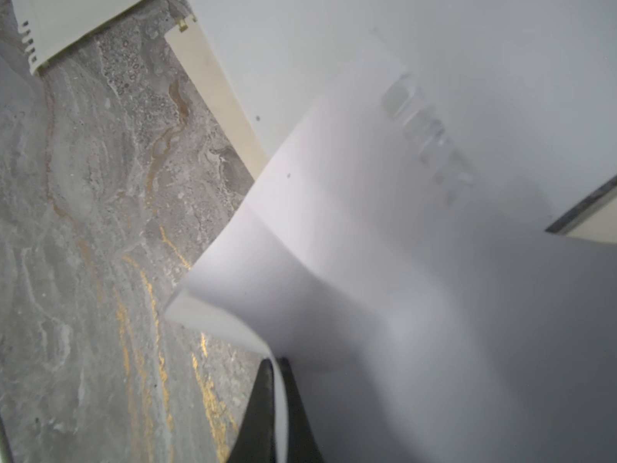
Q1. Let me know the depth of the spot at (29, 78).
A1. About 15.7 cm.

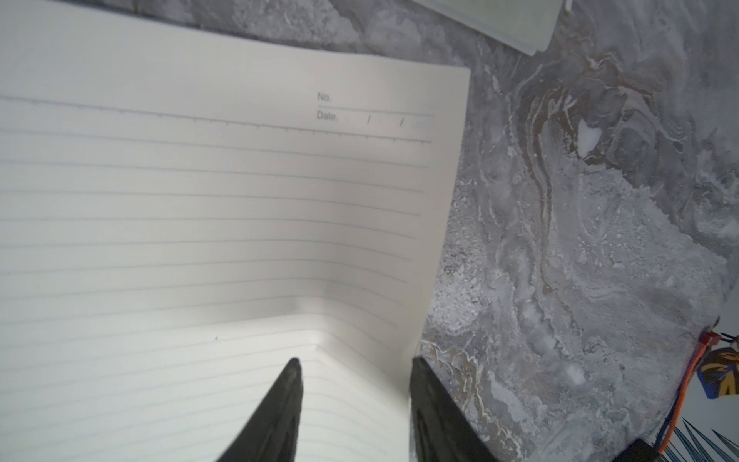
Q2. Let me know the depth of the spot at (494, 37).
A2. About 12.3 cm.

